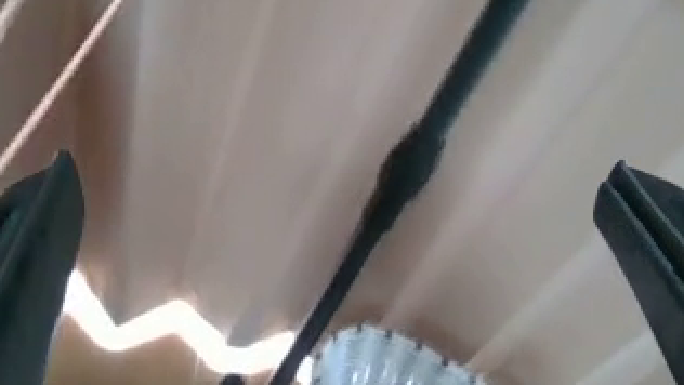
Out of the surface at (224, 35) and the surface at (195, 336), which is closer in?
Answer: It looks like the surface at (224, 35) is nearer.
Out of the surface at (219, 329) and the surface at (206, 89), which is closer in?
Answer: It looks like the surface at (206, 89) is nearer.
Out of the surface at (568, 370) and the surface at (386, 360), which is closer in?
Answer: It looks like the surface at (386, 360) is nearer.
